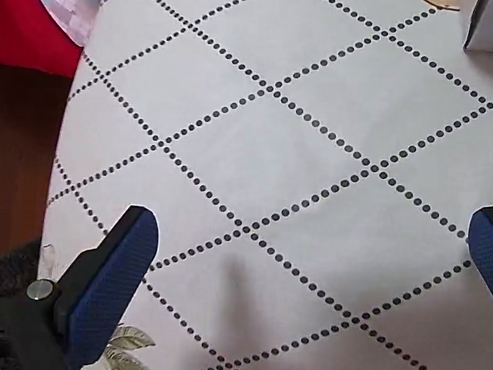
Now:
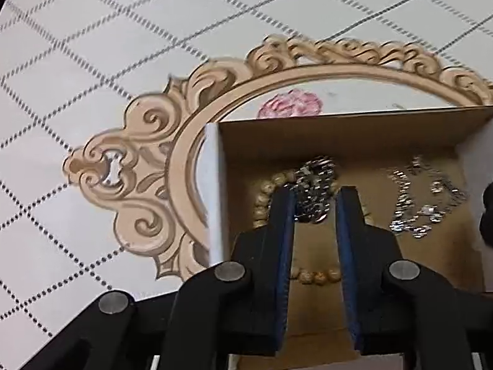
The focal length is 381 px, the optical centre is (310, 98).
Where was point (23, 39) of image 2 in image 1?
out of view
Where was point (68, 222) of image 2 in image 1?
out of view
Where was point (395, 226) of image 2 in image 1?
out of view
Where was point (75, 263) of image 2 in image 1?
out of view
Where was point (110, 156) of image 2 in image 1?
out of view
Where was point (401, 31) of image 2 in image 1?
out of view
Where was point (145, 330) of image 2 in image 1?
on the gripper
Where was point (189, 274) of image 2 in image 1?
out of view
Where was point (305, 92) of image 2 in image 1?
out of view
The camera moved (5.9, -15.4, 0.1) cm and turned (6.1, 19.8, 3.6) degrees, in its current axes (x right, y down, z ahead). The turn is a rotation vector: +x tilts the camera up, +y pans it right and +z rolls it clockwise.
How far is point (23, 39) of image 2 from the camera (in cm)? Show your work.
Same point in image 1: out of view, so can't triangulate
Depth ≈ 26.0 cm
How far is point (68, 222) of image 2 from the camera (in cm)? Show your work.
Same point in image 1: out of view, so can't triangulate
Depth ≈ 20.7 cm
